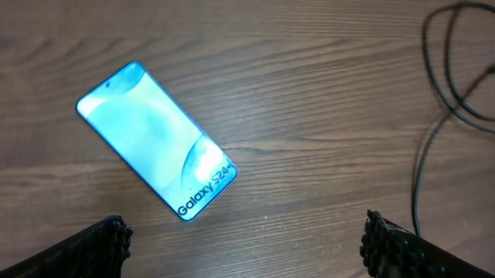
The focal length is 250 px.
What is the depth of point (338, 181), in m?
0.300
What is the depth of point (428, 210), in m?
0.329
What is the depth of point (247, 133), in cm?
27.9
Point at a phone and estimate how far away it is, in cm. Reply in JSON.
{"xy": [129, 109], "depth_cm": 24.3}
